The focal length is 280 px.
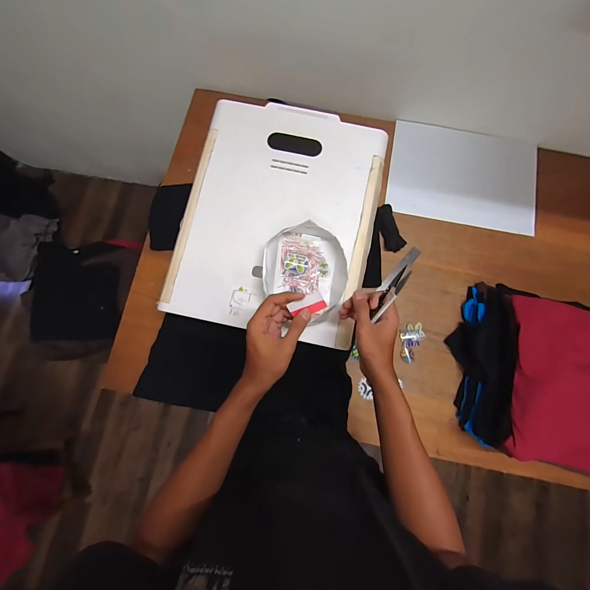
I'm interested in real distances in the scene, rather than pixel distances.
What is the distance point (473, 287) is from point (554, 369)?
0.25 metres

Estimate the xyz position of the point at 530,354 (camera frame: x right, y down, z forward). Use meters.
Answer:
(0.475, 0.121, 0.573)

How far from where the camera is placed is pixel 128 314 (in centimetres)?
73.1

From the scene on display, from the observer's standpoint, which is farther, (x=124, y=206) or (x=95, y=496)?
(x=124, y=206)

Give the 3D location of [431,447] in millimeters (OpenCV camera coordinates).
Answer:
(332, 371, 692)

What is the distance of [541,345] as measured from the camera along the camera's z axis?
0.58 m

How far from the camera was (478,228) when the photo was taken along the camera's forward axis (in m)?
0.78

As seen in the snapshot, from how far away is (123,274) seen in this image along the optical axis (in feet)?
3.28

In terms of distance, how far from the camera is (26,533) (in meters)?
1.00

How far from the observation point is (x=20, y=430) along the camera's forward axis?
1475 mm

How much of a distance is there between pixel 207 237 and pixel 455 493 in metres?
1.65

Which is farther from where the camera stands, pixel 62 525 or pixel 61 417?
pixel 61 417

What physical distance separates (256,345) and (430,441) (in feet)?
1.86

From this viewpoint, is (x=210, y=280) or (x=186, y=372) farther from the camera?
(x=186, y=372)

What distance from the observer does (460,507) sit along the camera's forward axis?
1.37 m

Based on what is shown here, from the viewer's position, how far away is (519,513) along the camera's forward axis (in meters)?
1.38

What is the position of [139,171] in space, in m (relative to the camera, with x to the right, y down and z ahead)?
(-0.933, -0.738, 1.705)

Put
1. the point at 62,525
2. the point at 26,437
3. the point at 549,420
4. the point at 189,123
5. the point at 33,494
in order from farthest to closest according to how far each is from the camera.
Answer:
1. the point at 26,437
2. the point at 62,525
3. the point at 33,494
4. the point at 189,123
5. the point at 549,420

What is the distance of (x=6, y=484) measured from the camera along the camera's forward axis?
1.05m

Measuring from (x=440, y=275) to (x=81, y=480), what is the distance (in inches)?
69.79

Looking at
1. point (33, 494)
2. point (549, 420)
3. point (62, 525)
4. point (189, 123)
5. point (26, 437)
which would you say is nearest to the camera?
point (549, 420)

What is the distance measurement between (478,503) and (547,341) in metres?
1.27

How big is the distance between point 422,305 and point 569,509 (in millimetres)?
1506
